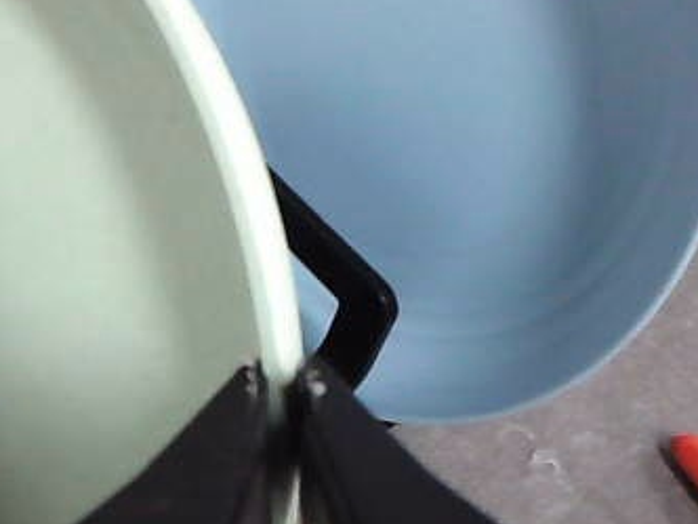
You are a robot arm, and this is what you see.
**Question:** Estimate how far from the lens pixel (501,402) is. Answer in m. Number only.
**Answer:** 0.266

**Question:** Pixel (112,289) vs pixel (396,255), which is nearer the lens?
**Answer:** pixel (112,289)

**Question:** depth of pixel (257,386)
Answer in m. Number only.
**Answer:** 0.120

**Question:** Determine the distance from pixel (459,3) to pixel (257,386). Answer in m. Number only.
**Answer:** 0.176

